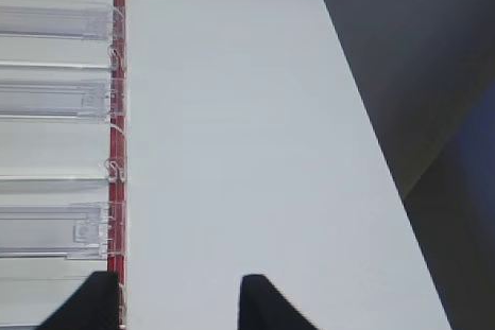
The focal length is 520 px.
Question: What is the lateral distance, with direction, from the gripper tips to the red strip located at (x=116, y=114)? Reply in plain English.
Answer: Approximately 51mm left.

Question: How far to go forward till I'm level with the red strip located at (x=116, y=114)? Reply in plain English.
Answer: About 285mm.

